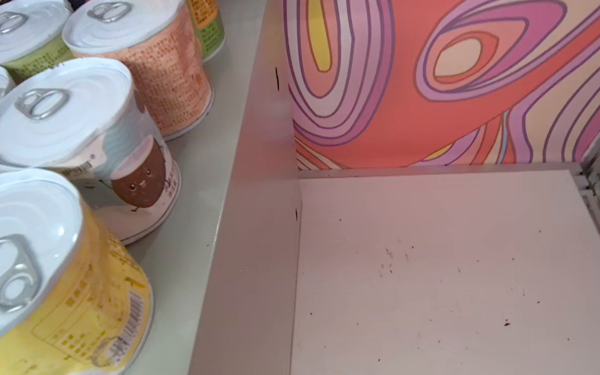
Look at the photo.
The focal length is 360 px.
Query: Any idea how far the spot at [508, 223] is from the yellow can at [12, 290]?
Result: about 64.0 centimeters
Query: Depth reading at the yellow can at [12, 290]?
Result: about 10.8 centimeters
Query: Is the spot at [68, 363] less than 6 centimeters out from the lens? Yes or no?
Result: no
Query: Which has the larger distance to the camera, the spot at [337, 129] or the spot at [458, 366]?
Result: the spot at [337, 129]
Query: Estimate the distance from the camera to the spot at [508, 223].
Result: about 59.1 centimeters
